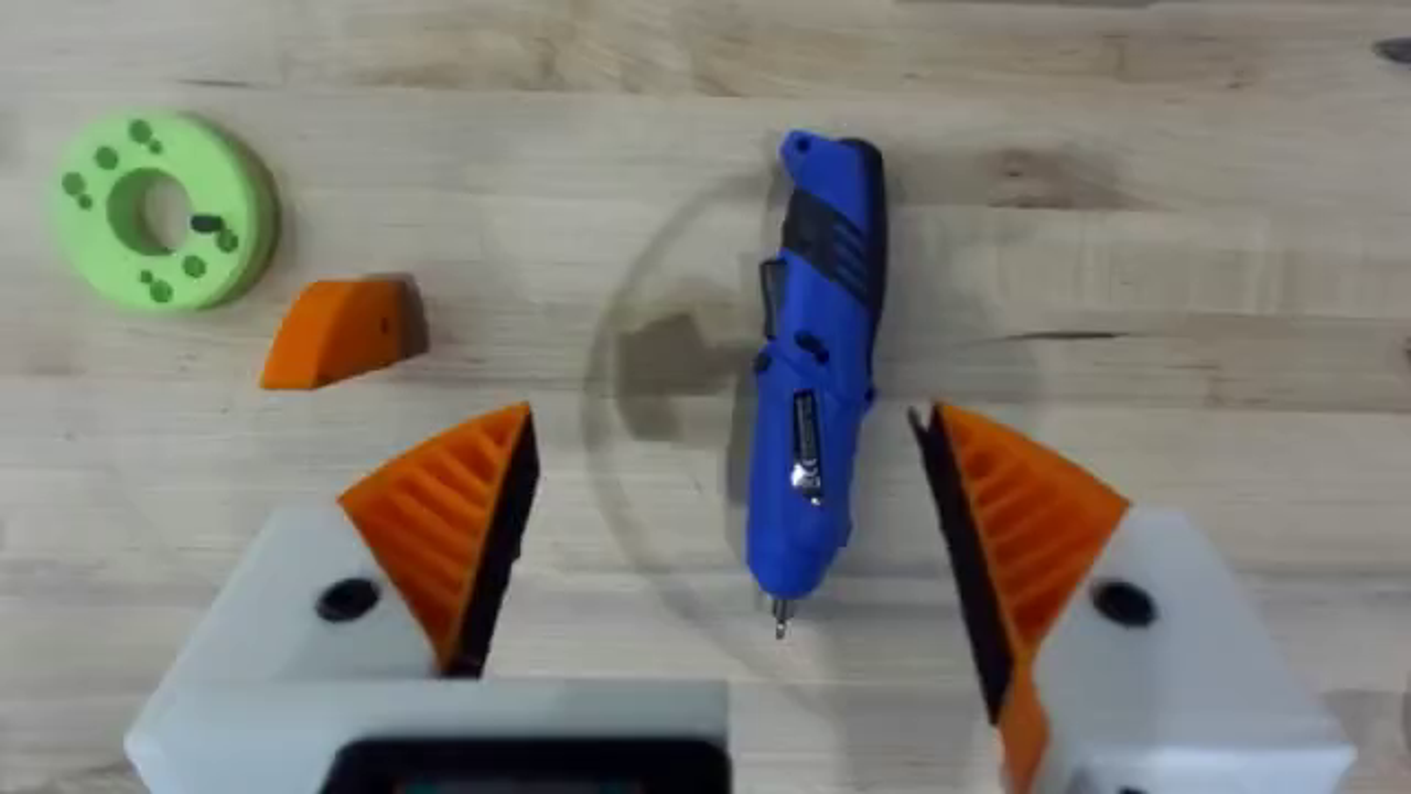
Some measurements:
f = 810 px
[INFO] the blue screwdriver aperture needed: 51 millimeters
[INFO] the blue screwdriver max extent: 198 millimeters
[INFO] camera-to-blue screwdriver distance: 340 millimeters
